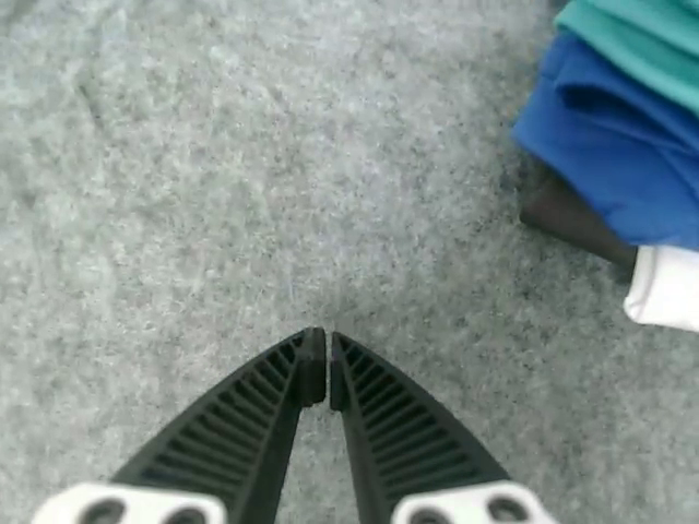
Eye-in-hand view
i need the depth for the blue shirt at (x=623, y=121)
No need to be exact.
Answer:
10cm.
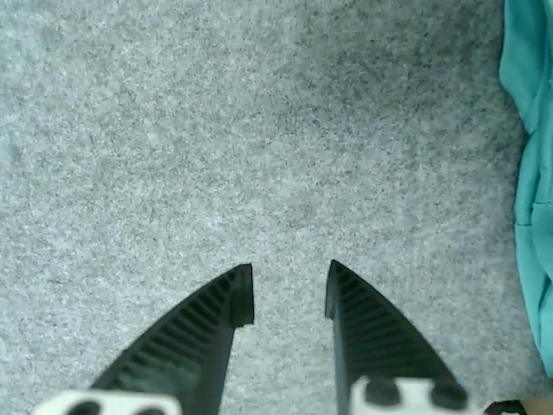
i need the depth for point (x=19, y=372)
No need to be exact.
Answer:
27cm.
